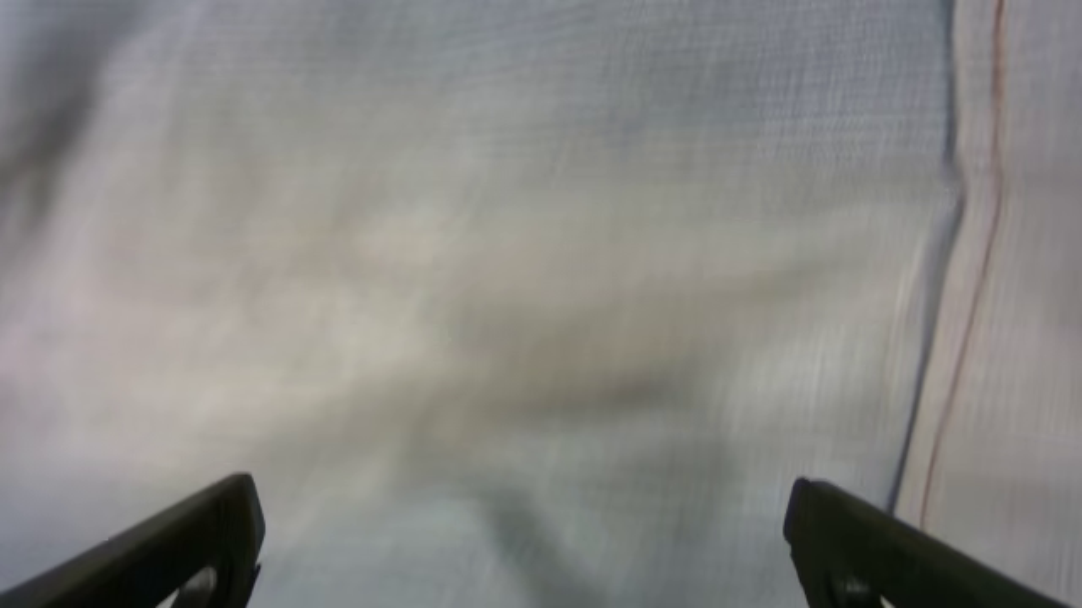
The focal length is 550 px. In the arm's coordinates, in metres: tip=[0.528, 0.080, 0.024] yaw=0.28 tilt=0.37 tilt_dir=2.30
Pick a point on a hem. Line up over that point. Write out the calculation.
Hem: pixel (998, 304)
Spot straight below the gripper: (559, 438)
Error right in the image ~ 0.087 m
Error up in the image ~ 0.033 m
Image right, in the arm's axes = (cos(yaw), sin(yaw)) = (cos(0.28), sin(0.28)) = (0.961, 0.276)
Image up, in the arm's axes = (-sin(yaw), cos(yaw)) = (-0.276, 0.961)
Move = error right * image right + error up * image up = 0.087 * (0.961, 0.276) + 0.033 * (-0.276, 0.961) = (0.074, 0.056) m
New position = tip + move = (0.528, 0.080) + (0.074, 0.056) = (0.602, 0.136) m
Distance to move = sqrt(0.074**2 + 0.056**2) = 0.093 m
Lined up to begin with (within 0.02 m)? 0.093 >= 0.02, so no
